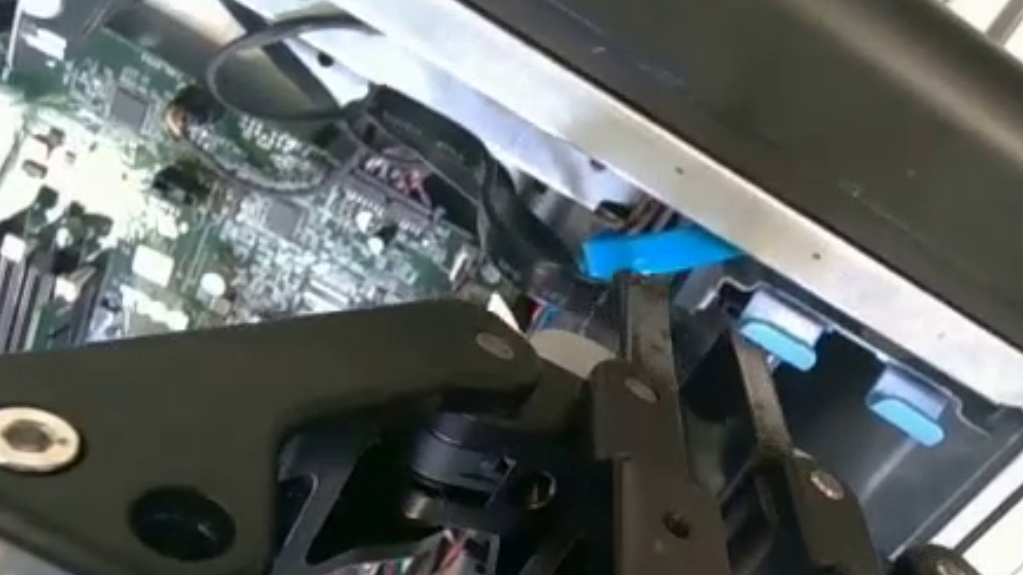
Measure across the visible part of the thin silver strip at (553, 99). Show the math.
Physical span: about 1.0 cm
Edges: (538, 125), (571, 71)
Span in pixels = sqrt((571 - 538)^2 + (125 - 71)^2) = 63 px
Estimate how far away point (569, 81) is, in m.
0.150
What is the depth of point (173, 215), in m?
0.332
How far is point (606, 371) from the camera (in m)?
0.127
